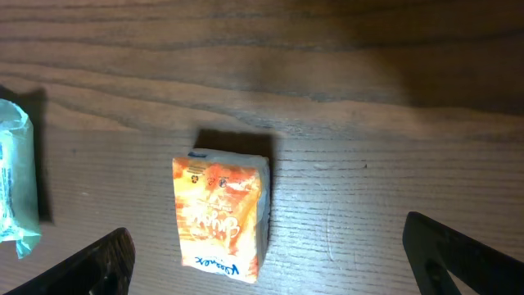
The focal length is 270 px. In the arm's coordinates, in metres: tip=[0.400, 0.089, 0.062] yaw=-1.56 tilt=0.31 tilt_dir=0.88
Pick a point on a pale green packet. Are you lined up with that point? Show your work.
Pale green packet: pixel (19, 201)
Spot straight below the gripper: (288, 177)
Offset right in the image: about -0.200 m
Offset up in the image: about -0.032 m
Image right, in the arm's axes = (cos(yaw), sin(yaw)) = (cos(-1.56), sin(-1.56)) = (0.011, -1.000)
Image up, in the arm's axes = (-sin(yaw), cos(yaw)) = (1.000, 0.011)
Move = offset right * image right + offset up * image up = -0.200 * (0.011, -1.000) + (-0.032) * (1.000, 0.011) = (-0.034, 0.200) m
New position = tip + move = (0.400, 0.089) + (-0.034, 0.200) = (0.366, 0.289) m
Distance to move = sqrt((-0.034)^2 + 0.200^2) = 0.203 m
Lined up (within 0.02 m)? 0.203 >= 0.02, so no
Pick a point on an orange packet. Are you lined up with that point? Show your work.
Orange packet: pixel (221, 188)
Spot straight below the gripper: (288, 177)
Offset right in the image: about -0.032 m
Offset up in the image: about 0.001 m
Image right, in the arm's axes = (cos(yaw), sin(yaw)) = (cos(-1.56), sin(-1.56)) = (0.011, -1.000)
Image up, in the arm's axes = (-sin(yaw), cos(yaw)) = (1.000, 0.011)
Move = offset right * image right + offset up * image up = -0.032 * (0.011, -1.000) + 0.001 * (1.000, 0.011) = (0.001, 0.032) m
New position = tip + move = (0.400, 0.089) + (0.001, 0.032) = (0.401, 0.121) m
Distance to move = sqrt(0.001^2 + 0.032^2) = 0.032 m
Lined up (within 0.02 m)? 0.032 >= 0.02, so no
